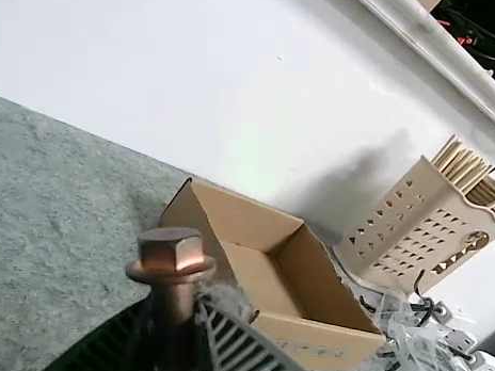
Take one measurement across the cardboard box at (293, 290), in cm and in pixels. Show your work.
Physical span ≈ 20.5 cm
Opposite edges: (192, 179), (359, 362)
Span in pixels = sqrt((359 - 192)^2 + (362 - 179)^2) = 248 px
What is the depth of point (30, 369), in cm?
23.9
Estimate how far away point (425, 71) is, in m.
0.591
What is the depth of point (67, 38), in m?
0.416
